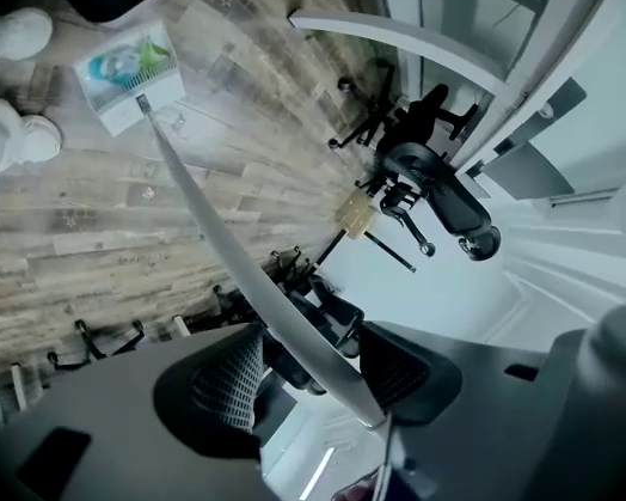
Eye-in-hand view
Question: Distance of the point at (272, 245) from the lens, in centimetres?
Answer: Approx. 155.7 cm

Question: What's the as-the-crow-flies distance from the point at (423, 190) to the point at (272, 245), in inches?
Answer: Approx. 48.0 in

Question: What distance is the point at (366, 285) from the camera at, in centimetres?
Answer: Approx. 286.3 cm

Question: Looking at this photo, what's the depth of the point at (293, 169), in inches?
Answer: Approx. 40.1 in

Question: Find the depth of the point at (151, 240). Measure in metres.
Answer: Approx. 0.634 m

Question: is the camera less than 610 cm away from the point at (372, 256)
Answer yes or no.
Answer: Yes

